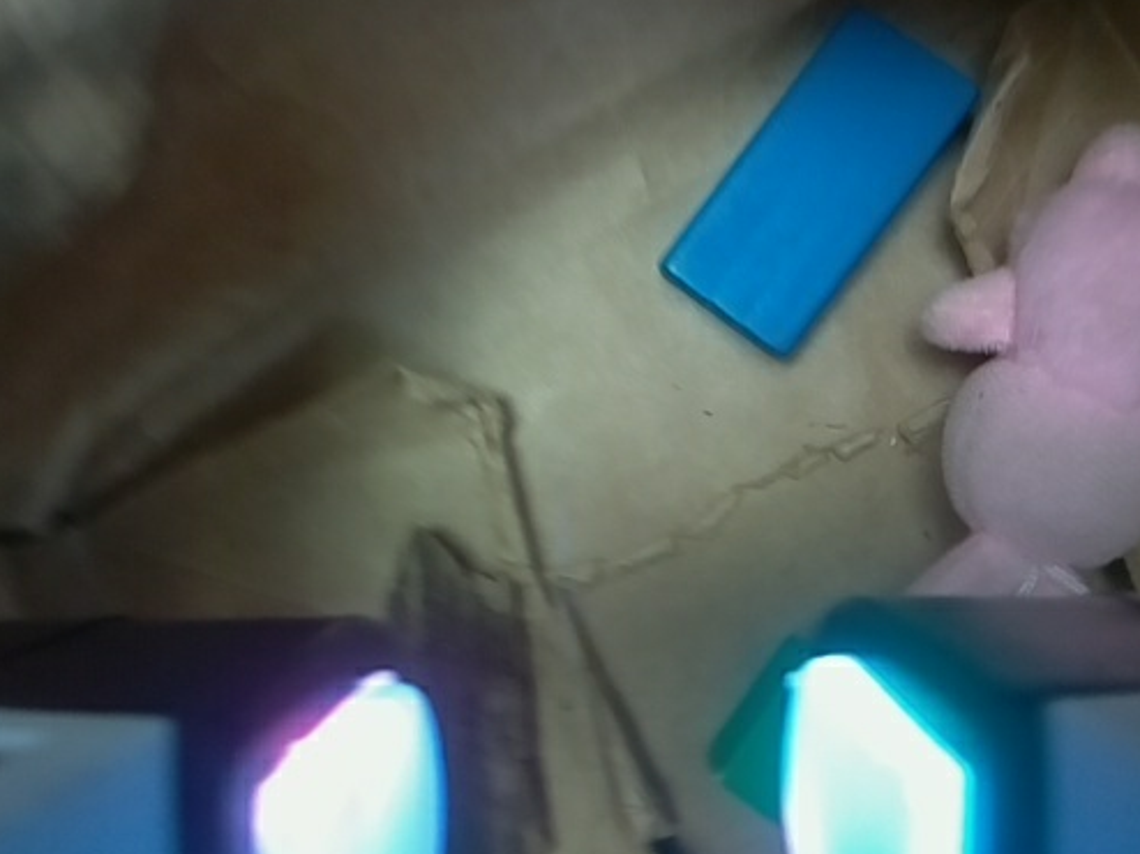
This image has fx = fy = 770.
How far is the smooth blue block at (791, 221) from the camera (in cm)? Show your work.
Real size ≈ 6.0 cm
Opposite edges: (722, 315), (919, 47)
Size in the image = √((919 - 722)² + (315 - 47)²) = 333 px
Distance from the camera = focal length × real size / size in the image = 770 × 6.0 / 333 = 13.9 cm
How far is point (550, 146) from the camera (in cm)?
14.7
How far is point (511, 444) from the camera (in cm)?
15.2
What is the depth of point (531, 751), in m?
0.146
